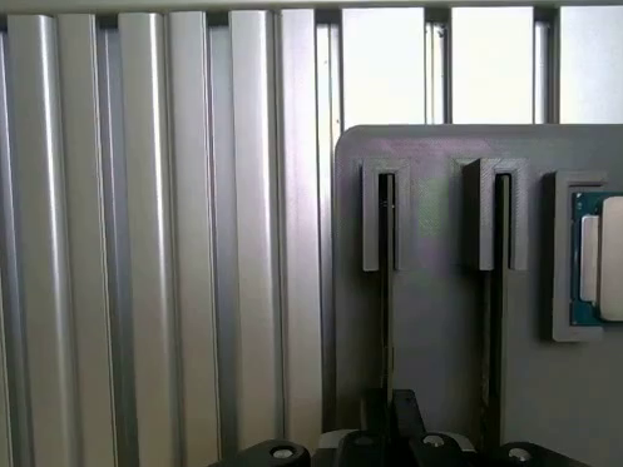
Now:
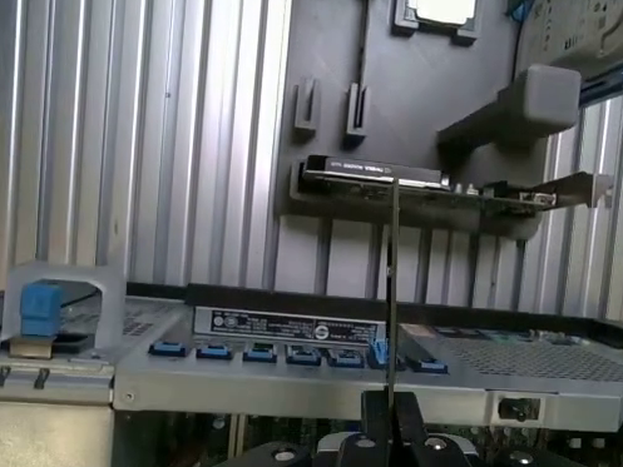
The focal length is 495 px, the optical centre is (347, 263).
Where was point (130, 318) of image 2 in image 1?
out of view
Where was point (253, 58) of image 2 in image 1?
[272, 417]
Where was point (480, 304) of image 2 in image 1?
out of view
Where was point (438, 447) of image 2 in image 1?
on the gripper
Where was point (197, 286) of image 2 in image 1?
out of view
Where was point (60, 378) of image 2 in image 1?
out of view
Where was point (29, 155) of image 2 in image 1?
out of view
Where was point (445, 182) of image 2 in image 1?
out of view
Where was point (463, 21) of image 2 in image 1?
out of view
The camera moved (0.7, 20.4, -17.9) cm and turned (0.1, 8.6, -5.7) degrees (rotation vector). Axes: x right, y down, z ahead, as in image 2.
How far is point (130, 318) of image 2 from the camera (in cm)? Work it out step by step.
Same point in image 1: out of view, so can't triangulate
Estimated depth ≈ 28.1 cm
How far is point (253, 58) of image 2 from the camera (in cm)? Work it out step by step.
Same point in image 1: (272, 417)
Lens distortion: small
With the camera's turn undone = (272, 417) rotated by (-0.1, -8.6, 5.7) degrees = (178, 411)
Disparity in y = 411 - 58 = 353 px
Pixels from centre = 411 - 263 = 148 px
Depth = (focal length * move down - pixels from centre * move ahead) / disparity = (495 * 20.4 - 148 * (-17.9)) / 353 = (10098 - (-2649.2)) / 353 = 12747.2 / 353 = 36.1 cm
